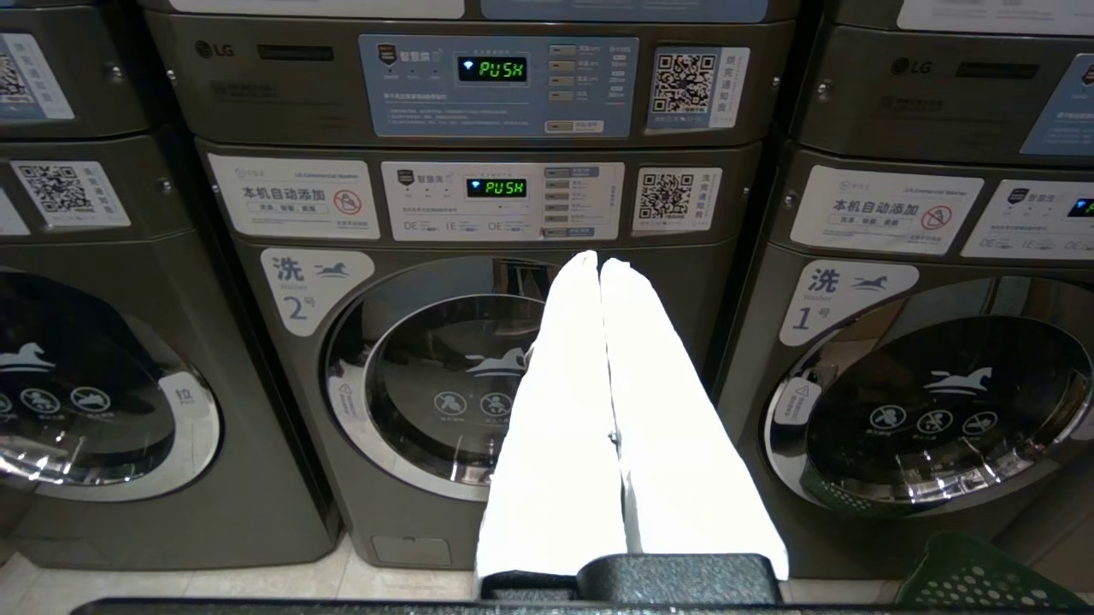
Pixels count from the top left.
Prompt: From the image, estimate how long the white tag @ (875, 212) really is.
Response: roughly 7.6 inches

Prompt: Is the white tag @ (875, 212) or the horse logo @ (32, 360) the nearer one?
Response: the white tag

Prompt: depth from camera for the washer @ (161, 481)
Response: roughly 39.1 inches

